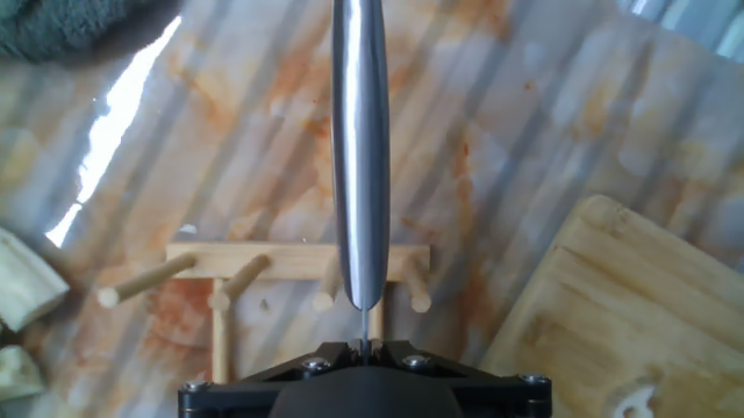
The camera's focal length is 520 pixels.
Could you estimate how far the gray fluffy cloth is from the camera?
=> roughly 28 cm
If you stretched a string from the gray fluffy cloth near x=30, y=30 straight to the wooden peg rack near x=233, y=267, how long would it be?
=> roughly 16 cm
